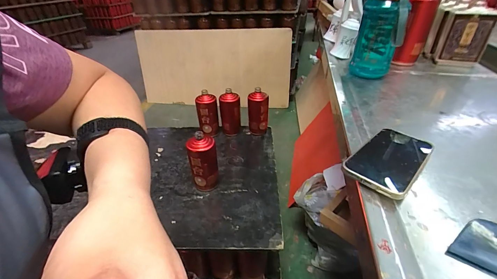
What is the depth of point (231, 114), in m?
0.976
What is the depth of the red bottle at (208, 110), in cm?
100.2
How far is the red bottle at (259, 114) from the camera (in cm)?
100.1
